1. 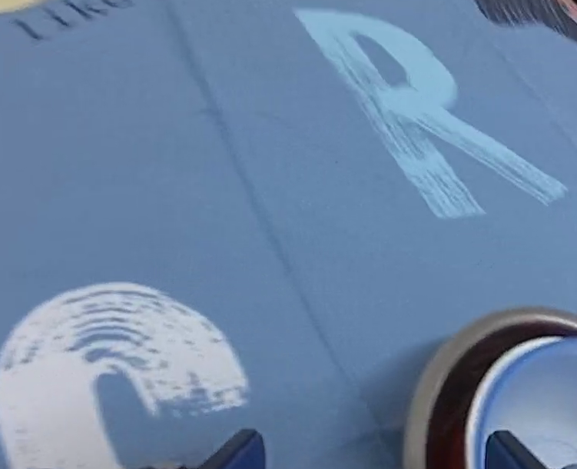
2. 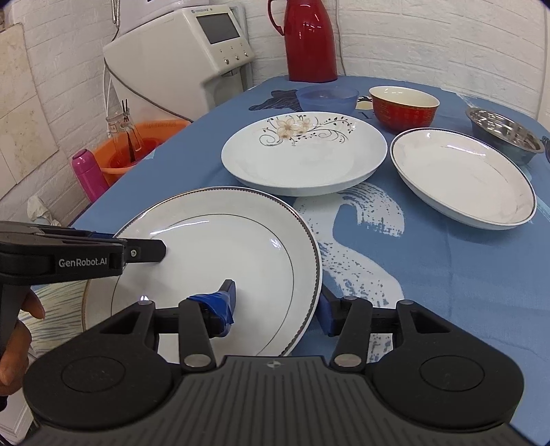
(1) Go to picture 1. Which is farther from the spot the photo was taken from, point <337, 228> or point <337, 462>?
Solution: point <337, 228>
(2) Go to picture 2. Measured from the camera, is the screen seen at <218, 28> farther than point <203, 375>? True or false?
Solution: True.
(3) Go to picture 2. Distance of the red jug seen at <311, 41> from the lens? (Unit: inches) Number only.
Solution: 21.2
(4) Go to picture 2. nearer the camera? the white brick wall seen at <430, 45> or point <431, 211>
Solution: point <431, 211>
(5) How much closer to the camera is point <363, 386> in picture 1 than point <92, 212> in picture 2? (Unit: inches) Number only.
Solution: 2.1
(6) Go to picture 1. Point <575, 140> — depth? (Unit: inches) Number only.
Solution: 15.7
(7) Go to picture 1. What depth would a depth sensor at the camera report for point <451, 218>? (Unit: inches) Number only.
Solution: 12.3
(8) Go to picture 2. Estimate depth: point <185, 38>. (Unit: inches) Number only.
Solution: 20.0
